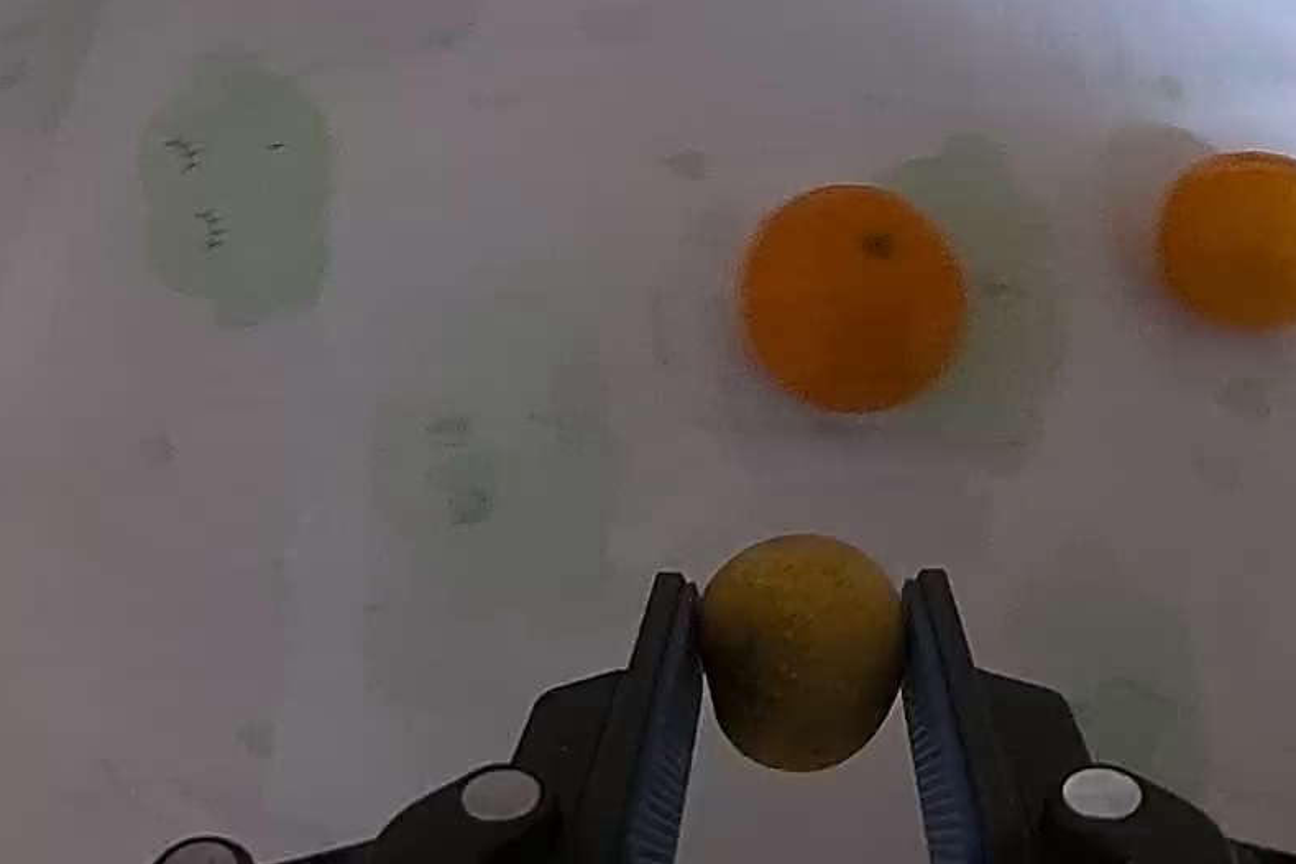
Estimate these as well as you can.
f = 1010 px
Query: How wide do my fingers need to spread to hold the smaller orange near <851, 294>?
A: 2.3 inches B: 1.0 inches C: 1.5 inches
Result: C
